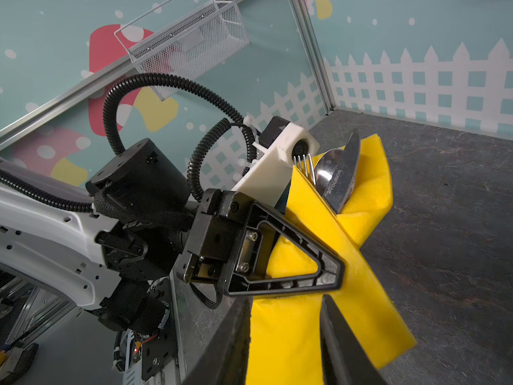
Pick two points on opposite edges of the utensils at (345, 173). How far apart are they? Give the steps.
Actual span ≈ 4.7 cm
Edge pixels: (331, 206), (360, 142)
Span in pixels = √((360 - 331)² + (206 - 142)²) = 70 px
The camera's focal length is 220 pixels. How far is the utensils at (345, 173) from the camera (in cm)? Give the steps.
Depth = focal length × actual span / span in pixels = 220 × 4.7 / 70 = 14.8 cm
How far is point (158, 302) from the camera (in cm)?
47.5
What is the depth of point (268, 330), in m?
0.15
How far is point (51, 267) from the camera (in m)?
0.33
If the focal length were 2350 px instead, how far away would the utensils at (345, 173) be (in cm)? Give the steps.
Depth = focal length × actual span / span in pixels = 2350 × 4.7 / 70 = 157.8 cm
